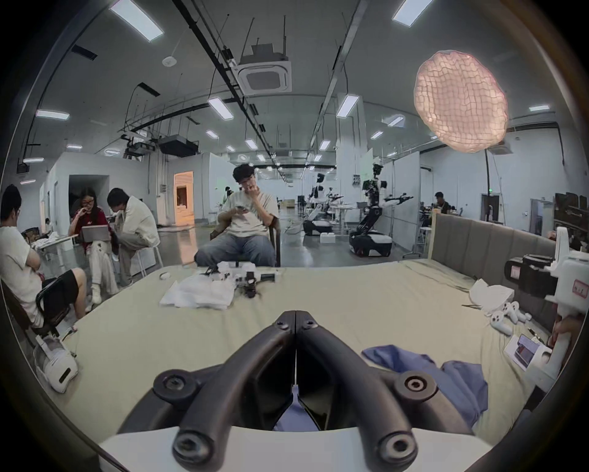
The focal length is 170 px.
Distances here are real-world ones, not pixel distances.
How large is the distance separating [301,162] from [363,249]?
659.0cm

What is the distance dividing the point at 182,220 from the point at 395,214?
7715mm

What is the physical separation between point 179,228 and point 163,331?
635.9 cm

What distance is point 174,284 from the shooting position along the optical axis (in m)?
0.685

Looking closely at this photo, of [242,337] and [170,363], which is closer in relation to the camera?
[170,363]

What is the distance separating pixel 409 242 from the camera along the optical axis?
270.5 centimetres

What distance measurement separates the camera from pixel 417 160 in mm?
2209

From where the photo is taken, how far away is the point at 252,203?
1546 mm

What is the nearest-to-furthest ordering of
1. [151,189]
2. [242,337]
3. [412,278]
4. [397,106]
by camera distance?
[242,337], [412,278], [397,106], [151,189]

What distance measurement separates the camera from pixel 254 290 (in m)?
0.759

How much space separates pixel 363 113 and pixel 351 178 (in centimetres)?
270.1

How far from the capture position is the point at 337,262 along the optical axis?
2.492 meters

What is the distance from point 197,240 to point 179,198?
3.884 meters

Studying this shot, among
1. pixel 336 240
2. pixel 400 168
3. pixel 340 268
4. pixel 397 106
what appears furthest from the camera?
pixel 397 106

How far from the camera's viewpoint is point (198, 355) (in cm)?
36.4

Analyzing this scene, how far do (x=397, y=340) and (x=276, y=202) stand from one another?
1.496 m

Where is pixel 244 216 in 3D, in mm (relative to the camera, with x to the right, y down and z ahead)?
(-452, -178, 1526)

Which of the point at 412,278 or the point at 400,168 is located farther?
the point at 400,168

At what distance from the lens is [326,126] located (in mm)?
6184

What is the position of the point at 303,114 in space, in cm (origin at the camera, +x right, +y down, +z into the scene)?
(35.4, -496.6, 598.8)

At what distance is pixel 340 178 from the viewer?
582.8cm

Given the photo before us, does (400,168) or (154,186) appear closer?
(400,168)

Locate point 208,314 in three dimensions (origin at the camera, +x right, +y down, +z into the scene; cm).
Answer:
(-32.5, 29.5, 56.1)
